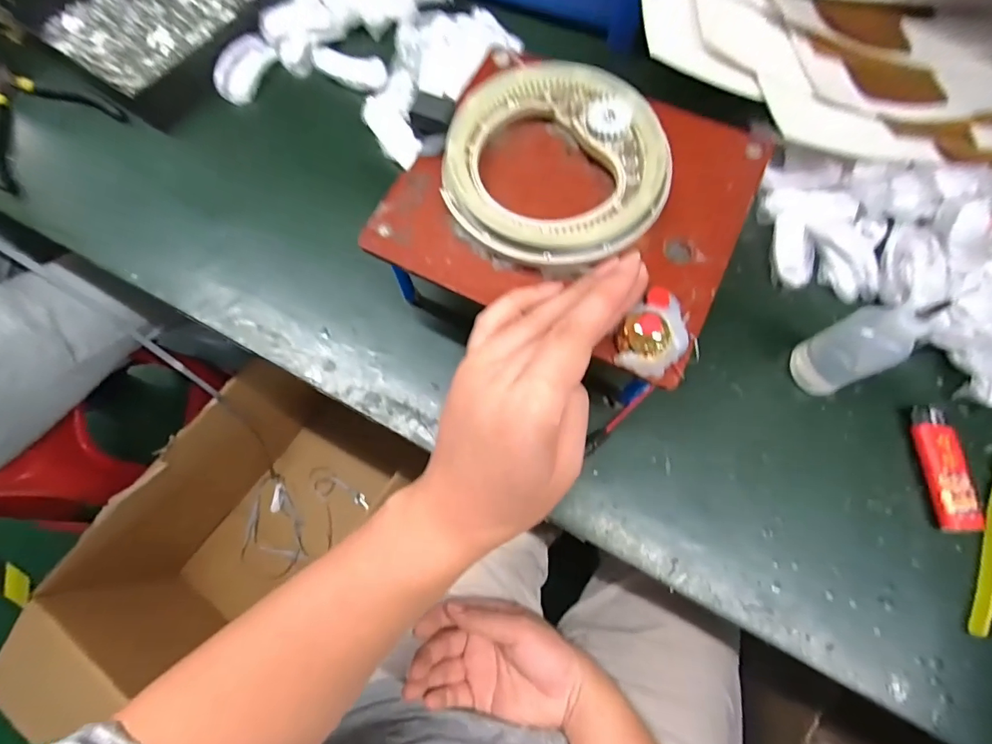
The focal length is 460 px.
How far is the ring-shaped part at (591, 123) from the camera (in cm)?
26.6
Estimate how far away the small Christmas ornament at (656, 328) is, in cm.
23.7
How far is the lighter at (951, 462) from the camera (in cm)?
30.3
